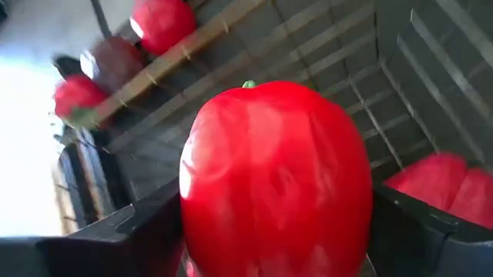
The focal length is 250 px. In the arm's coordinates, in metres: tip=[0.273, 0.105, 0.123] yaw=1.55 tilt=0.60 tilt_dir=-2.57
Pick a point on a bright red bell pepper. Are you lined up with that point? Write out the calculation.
Bright red bell pepper: at (273, 181)
Going straight down, the gripper lands at: (271, 184)
Offset right in the picture: about 0.012 m
Offset up in the picture: about 0.002 m
Picture right, in the arm's axes = (cos(yaw), sin(yaw)) = (cos(1.55), sin(1.55)) = (0.021, 1.000)
Picture up, in the arm's axes = (-sin(yaw), cos(yaw)) = (-1.000, 0.021)
Move = offset right * picture right + offset up * picture up = 0.012 * (0.021, 1.000) + 0.002 * (-1.000, 0.021) = (-0.002, 0.012) m
New position = tip + move = (0.273, 0.105) + (-0.002, 0.012) = (0.271, 0.117) m
Distance to move = sqrt((-0.002)^2 + 0.012^2) = 0.012 m
Lined up (within 0.02 m)? 0.012 < 0.02, so yes
